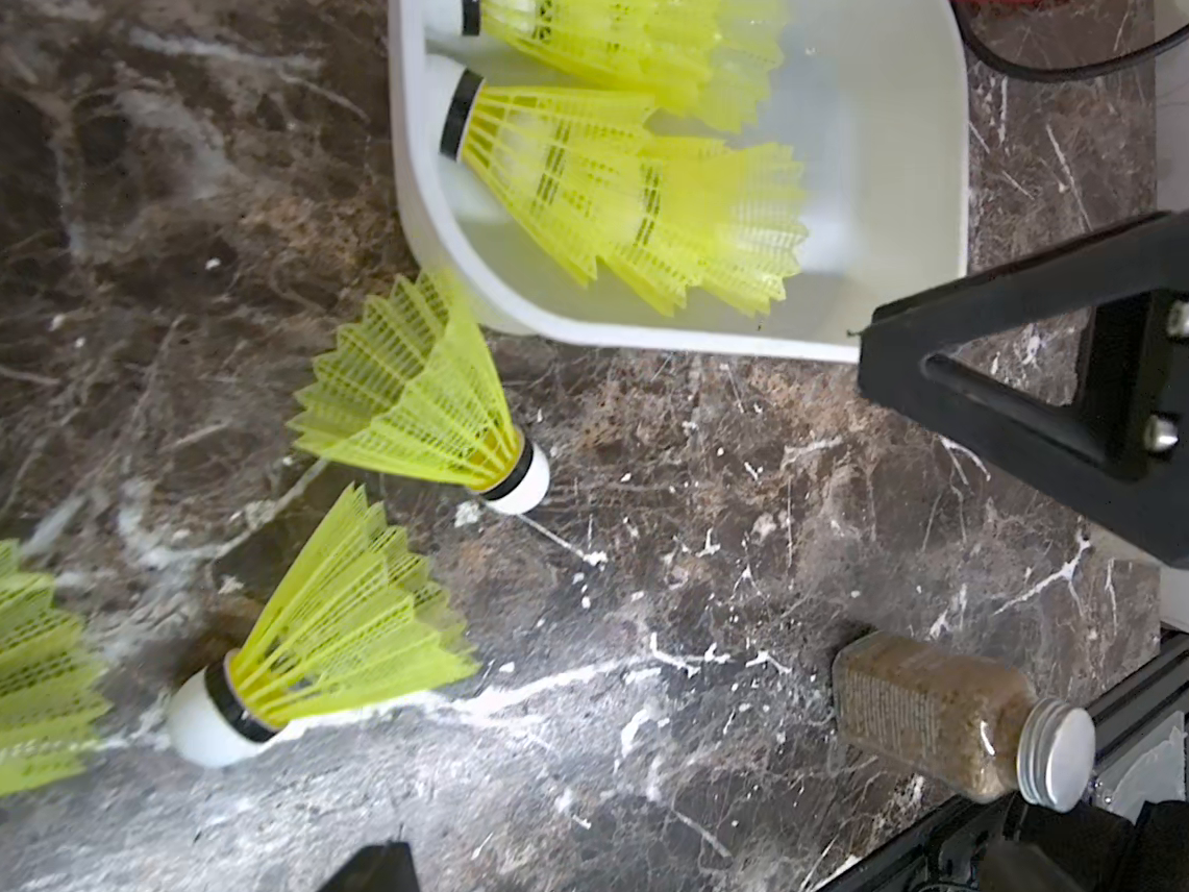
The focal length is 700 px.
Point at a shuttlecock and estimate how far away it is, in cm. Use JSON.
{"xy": [353, 640], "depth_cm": 19.1}
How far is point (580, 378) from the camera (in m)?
0.28
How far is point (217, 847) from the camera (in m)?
0.21
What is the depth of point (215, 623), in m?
0.21
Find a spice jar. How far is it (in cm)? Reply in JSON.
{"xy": [950, 713], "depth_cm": 31.7}
